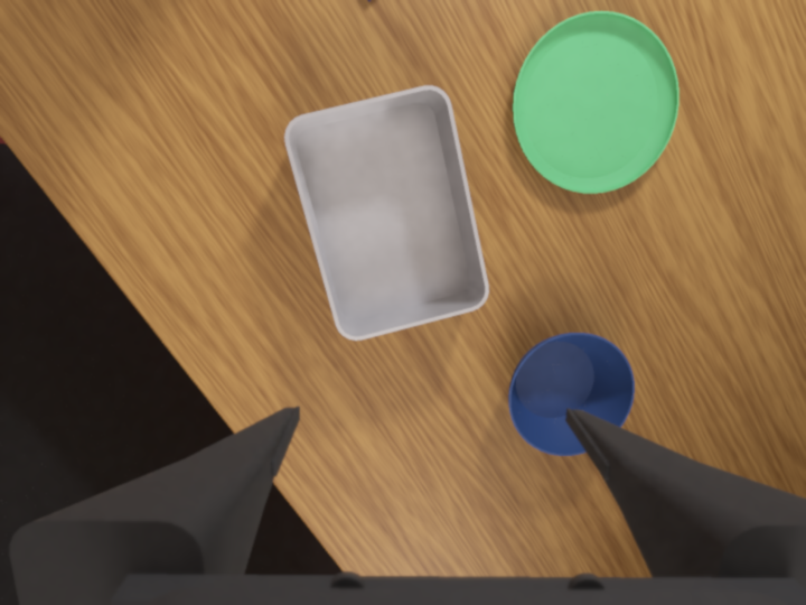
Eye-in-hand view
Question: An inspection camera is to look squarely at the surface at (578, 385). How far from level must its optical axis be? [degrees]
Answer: 90

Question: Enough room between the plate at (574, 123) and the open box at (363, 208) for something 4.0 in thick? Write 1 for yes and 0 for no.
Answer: 0

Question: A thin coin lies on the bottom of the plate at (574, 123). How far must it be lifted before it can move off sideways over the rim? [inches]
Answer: 0.4

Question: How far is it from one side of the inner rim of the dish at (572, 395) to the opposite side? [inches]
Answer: 4.7

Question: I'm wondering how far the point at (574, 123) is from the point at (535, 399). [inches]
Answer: 10.7

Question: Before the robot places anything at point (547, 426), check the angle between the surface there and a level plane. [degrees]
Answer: 63

